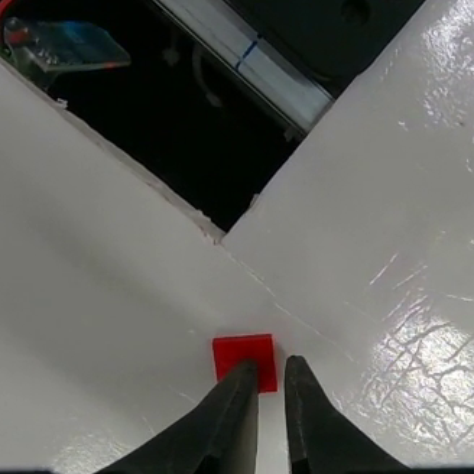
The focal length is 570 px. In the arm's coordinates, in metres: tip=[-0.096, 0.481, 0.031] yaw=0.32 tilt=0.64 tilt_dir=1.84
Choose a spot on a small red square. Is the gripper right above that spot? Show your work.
Small red square: pixel (229, 350)
Where the gripper would land: (271, 361)
Offset right in the picture ~ -0.012 m
Offset up in the picture ~ 0.003 m
Picture right, in the arm's axes = (cos(yaw), sin(yaw)) = (cos(0.32), sin(0.32)) = (0.949, 0.315)
Picture up, in the arm's axes = (-sin(yaw), cos(yaw)) = (-0.315, 0.949)
Move = offset right * picture right + offset up * picture up = -0.012 * (0.949, 0.315) + 0.003 * (-0.315, 0.949) = (-0.012, -0.001) m
Target = tip + move = (-0.096, 0.481) + (-0.012, -0.001) = (-0.108, 0.480) m
Distance to move = sqrt((-0.012)**2 + (-0.001)**2) = 0.012 m
Lined up (within 0.02 m)? 0.012 < 0.02, so yes
